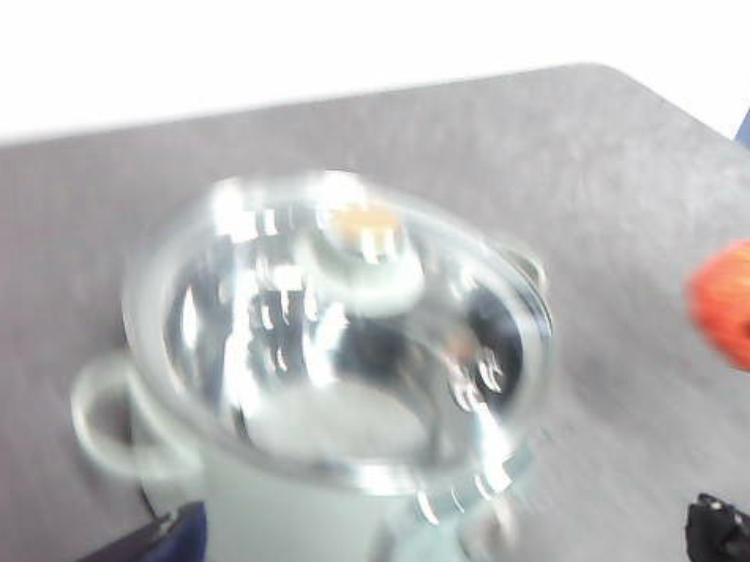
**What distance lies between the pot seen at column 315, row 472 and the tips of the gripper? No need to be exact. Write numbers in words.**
Twenty centimetres.

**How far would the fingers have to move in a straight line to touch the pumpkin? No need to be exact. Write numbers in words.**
Thirty-four centimetres.

